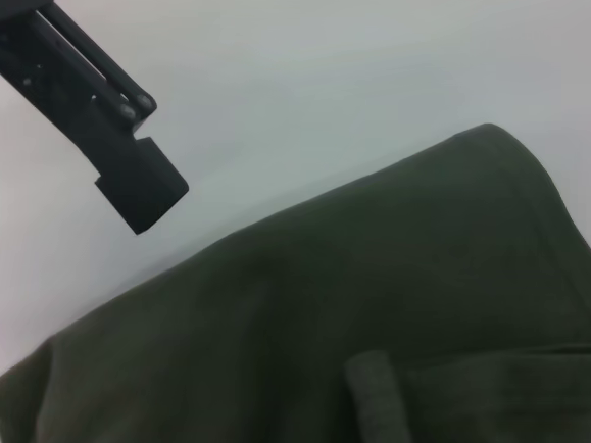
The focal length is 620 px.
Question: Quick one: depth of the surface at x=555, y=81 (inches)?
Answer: 14.2 in

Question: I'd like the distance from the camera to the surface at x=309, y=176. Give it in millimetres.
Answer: 316 mm

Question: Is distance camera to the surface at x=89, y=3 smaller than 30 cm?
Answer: No

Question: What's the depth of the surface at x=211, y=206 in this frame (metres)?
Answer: 0.304 m

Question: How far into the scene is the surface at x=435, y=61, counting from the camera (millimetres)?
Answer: 367 mm

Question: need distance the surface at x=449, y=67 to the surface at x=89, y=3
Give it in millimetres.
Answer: 223 mm

